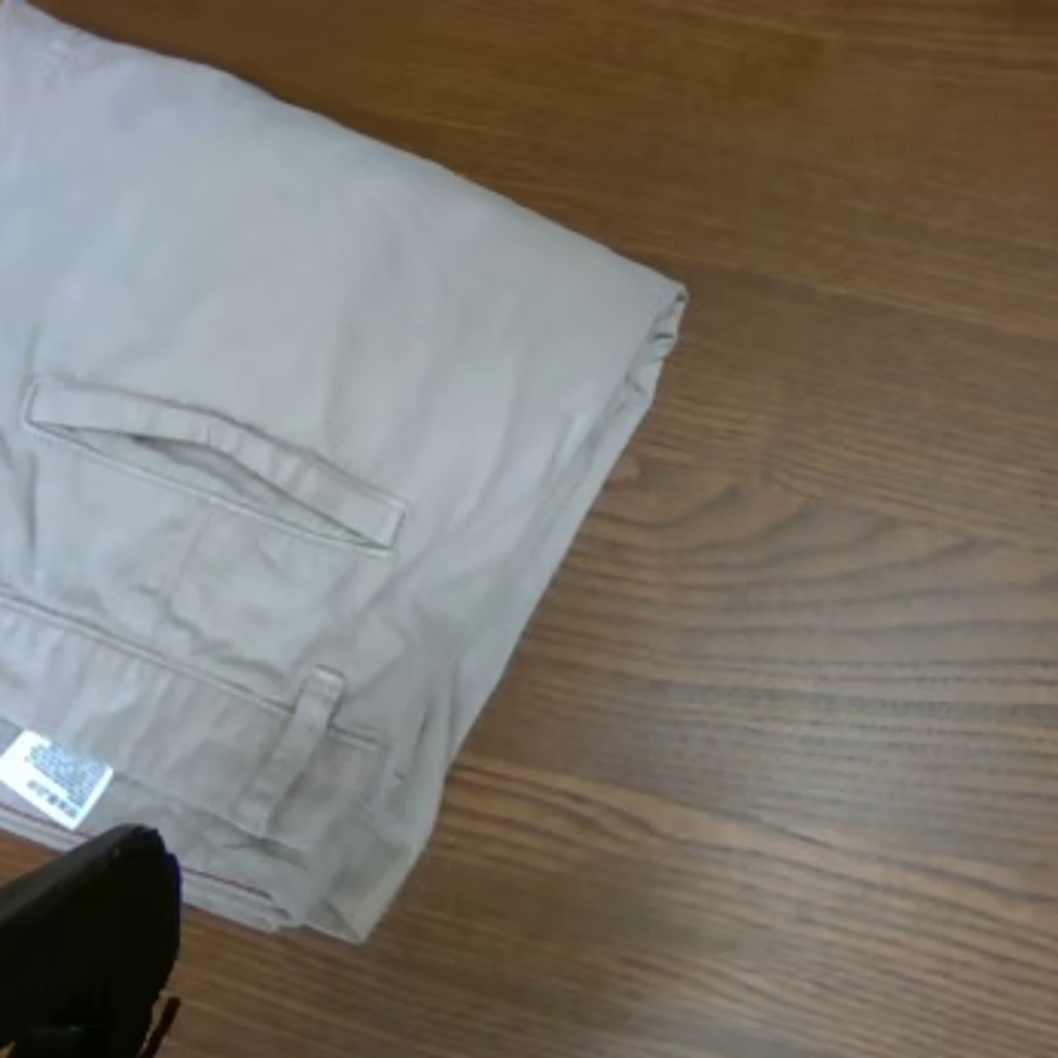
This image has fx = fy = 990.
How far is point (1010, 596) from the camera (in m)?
0.380
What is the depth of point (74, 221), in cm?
35.7
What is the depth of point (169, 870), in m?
0.094
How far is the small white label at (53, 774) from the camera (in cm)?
33.0
